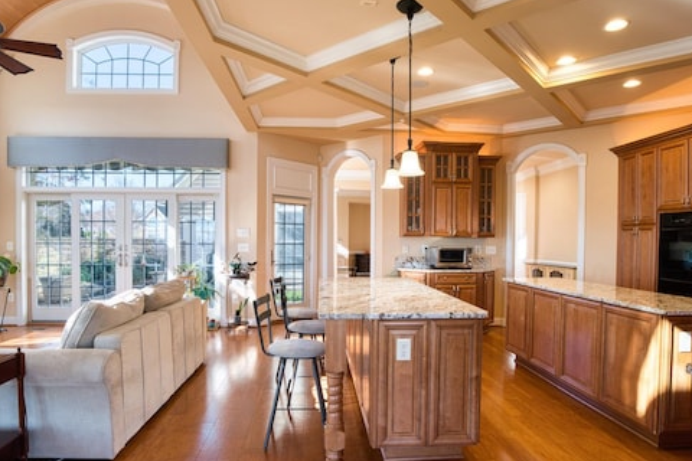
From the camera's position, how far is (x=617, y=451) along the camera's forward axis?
8.16ft

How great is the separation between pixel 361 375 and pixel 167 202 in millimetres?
4600

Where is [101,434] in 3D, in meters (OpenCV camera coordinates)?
(-1.38, 1.16, 2.28)

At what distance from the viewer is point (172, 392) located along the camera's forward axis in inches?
128

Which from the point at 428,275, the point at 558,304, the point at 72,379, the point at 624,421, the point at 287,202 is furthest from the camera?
the point at 287,202

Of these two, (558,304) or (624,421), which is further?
(558,304)

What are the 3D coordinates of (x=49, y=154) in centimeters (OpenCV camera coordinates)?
(-429, -108, 600)

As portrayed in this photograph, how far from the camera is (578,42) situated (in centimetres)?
346

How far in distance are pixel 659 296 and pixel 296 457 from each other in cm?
282

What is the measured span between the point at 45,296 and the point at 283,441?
5.54 m

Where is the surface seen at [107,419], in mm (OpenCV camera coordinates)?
(-1351, 1076, 2284)

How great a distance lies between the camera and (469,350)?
232 cm

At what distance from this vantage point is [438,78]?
427cm

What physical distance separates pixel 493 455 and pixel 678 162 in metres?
3.46

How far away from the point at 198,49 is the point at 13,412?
112 inches

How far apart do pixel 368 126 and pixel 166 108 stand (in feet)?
10.00

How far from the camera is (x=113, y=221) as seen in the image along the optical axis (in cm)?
616

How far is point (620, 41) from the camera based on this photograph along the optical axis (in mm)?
3422

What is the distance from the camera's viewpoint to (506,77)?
4171mm

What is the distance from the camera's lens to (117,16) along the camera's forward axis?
20.4ft

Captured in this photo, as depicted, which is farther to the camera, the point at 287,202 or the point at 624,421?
the point at 287,202

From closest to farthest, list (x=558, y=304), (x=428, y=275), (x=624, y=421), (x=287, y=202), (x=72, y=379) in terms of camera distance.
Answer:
(x=72, y=379) < (x=624, y=421) < (x=558, y=304) < (x=428, y=275) < (x=287, y=202)

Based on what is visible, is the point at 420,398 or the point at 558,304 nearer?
the point at 420,398
